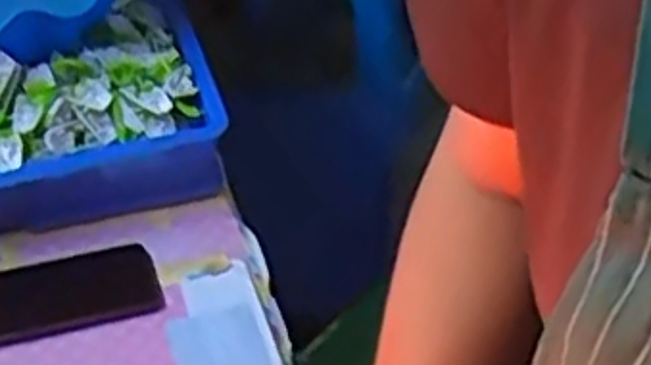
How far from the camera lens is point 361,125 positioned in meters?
2.09

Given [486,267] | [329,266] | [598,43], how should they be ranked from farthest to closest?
[329,266], [486,267], [598,43]

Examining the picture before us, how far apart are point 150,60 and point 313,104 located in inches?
42.14

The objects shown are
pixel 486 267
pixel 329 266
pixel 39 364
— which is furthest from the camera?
pixel 329 266

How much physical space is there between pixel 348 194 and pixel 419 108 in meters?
0.28

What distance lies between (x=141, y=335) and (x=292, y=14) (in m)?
1.28

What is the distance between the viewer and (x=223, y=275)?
0.89 meters

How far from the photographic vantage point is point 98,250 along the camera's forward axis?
2.944 feet

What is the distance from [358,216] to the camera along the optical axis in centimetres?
205.7

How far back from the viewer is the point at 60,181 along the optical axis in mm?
896

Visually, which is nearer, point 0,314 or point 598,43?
point 598,43

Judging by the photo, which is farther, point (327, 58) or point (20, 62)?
point (327, 58)

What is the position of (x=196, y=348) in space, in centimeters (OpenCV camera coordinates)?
(-9.9, 12.8, 82.4)

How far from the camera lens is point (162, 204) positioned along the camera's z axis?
95.3cm

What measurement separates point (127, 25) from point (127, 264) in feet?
0.77

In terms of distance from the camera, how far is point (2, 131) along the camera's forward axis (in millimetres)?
890

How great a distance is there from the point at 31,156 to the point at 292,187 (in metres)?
1.10

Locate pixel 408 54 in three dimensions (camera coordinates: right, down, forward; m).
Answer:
(0.166, -0.258, 2.224)

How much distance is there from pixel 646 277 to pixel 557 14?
0.08m

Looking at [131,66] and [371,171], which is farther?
[371,171]

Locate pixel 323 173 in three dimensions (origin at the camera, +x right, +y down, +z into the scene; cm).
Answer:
(-0.4, -1.6, 202.1)

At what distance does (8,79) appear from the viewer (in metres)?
0.91

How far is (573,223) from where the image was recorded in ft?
1.07
